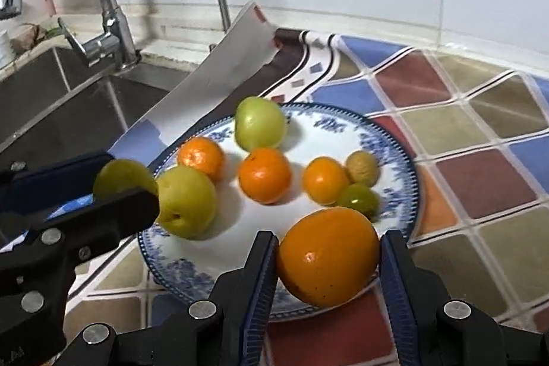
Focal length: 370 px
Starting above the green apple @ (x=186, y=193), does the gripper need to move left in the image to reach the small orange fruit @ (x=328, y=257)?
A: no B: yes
A
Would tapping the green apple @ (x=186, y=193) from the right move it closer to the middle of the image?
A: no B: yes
A
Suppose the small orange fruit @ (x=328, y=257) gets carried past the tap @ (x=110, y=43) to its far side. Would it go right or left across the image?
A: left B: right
A
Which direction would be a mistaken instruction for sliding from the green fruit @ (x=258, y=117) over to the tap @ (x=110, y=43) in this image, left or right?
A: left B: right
B
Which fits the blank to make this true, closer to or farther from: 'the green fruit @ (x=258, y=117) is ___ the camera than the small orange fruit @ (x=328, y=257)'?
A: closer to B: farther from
B
